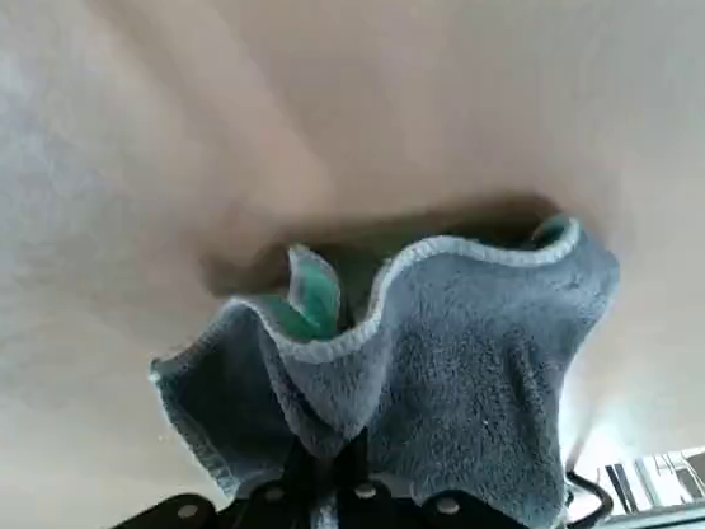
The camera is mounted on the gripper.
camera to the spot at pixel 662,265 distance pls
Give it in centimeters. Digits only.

18.8

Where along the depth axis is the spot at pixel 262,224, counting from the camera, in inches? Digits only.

5.6

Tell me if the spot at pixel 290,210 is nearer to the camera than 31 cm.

Yes.

